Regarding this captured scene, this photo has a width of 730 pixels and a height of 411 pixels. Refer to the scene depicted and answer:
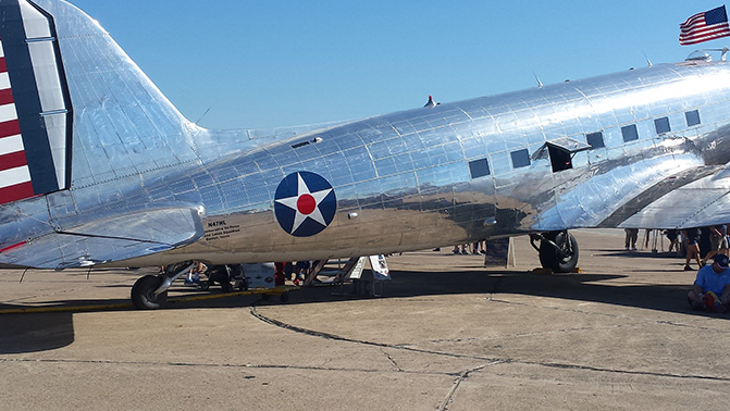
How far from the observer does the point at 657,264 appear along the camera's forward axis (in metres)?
21.8

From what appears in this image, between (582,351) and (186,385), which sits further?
(582,351)

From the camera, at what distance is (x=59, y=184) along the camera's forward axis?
36.9 ft

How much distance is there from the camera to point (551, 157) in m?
14.7

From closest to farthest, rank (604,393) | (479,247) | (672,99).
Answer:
1. (604,393)
2. (672,99)
3. (479,247)

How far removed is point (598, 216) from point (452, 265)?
8302 millimetres

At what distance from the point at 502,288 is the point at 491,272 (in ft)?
12.6

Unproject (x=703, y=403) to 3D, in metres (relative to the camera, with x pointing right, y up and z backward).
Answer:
(3.07, -1.80, -6.86)

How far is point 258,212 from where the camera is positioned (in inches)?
468

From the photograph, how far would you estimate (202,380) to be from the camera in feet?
26.1

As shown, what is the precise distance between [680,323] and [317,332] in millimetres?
5281

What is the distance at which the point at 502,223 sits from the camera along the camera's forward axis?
14374mm

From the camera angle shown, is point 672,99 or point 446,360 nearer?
point 446,360

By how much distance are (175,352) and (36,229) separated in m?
2.94

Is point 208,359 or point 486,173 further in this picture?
point 486,173

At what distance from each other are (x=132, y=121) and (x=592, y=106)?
9.03m

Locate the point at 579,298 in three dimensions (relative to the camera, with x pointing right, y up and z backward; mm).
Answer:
(3918, -1700, -13929)

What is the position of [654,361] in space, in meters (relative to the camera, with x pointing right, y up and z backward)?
(3.29, -1.77, -8.62)

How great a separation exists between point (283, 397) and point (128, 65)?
7.01 m

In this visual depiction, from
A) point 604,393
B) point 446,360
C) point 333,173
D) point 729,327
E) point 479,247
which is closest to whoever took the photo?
point 604,393

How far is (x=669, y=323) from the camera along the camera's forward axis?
11.1 metres

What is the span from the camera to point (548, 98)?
50.6 ft

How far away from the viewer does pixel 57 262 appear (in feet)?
30.8
